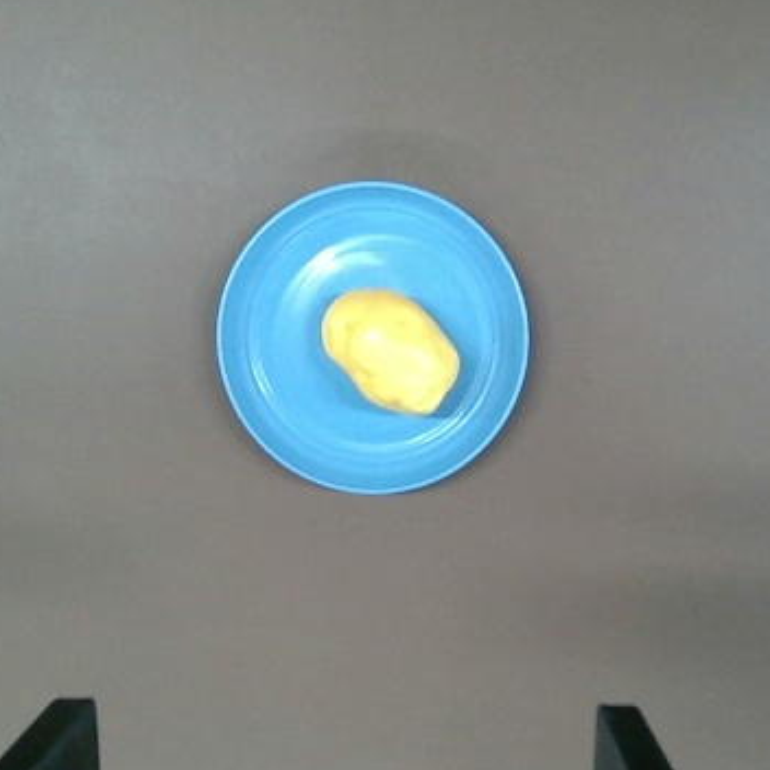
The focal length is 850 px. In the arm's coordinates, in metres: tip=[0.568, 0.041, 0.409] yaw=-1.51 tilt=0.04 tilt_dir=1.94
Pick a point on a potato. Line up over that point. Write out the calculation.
Potato: at (390, 351)
Going straight down, the gripper lands at: (411, 425)
Offset right in the image ≈ -0.011 m
Offset up in the image ≈ 0.052 m
Image right, in the arm's axes = (cos(yaw), sin(yaw)) = (cos(-1.51), sin(-1.51)) = (0.061, -0.998)
Image up, in the arm's axes = (-sin(yaw), cos(yaw)) = (0.998, 0.061)
Move = offset right × image right + offset up × image up = -0.011 × (0.061, -0.998) + 0.052 × (0.998, 0.061) = (0.051, 0.014) m
Goal = tip + move = (0.568, 0.041) + (0.051, 0.014) = (0.619, 0.055) m
Length of the move = √(0.051² + 0.014²) = 0.053 m
Lined up already (within 0.02 m)? 0.053 ≥ 0.02, so no
